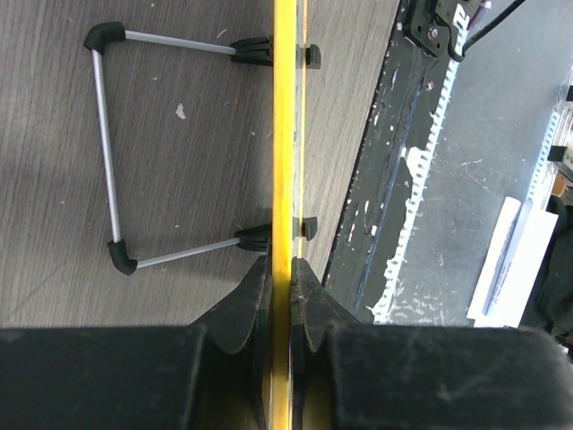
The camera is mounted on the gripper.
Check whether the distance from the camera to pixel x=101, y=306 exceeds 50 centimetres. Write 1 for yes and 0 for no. 0
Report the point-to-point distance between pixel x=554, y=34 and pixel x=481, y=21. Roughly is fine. 24 centimetres
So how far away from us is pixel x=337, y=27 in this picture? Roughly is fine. 34 centimetres
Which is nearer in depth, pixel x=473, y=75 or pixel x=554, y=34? pixel x=473, y=75
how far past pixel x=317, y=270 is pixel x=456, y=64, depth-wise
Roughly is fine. 7 centimetres
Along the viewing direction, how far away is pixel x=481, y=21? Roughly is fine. 48 centimetres
